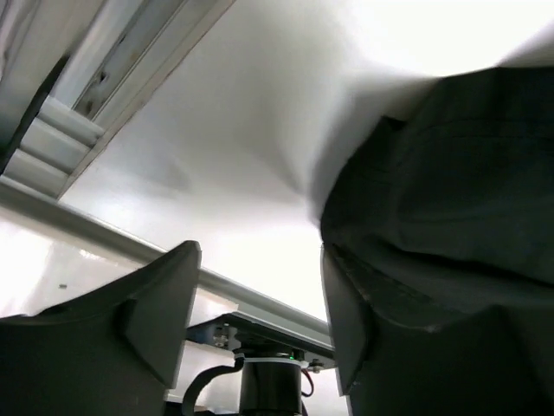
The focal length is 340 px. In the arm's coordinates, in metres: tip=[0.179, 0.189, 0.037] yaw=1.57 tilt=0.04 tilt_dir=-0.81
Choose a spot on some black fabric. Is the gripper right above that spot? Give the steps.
Black fabric: pixel (437, 218)
Going straight down, the gripper lands at: (261, 193)
Error right in the picture ≈ 0.071 m
Error up in the picture ≈ 0.023 m (measured in the arm's xy plane; from this camera angle, the point appears below the landing spot)
Picture right, in the arm's axes = (cos(yaw), sin(yaw)) = (cos(1.57), sin(1.57)) = (0.001, 1.000)
Picture up, in the arm's axes = (-sin(yaw), cos(yaw)) = (-1.000, 0.001)
Move = error right × picture right + error up × picture up = 0.071 × (0.001, 1.000) + 0.023 × (-1.000, 0.001) = (-0.023, 0.071) m
New position = tip + move = (0.179, 0.189) + (-0.023, 0.071) = (0.156, 0.260) m
Distance to move = √((-0.023)² + 0.071²) = 0.075 m
Lined up (within 0.02 m)? 0.075 ≥ 0.02, so no
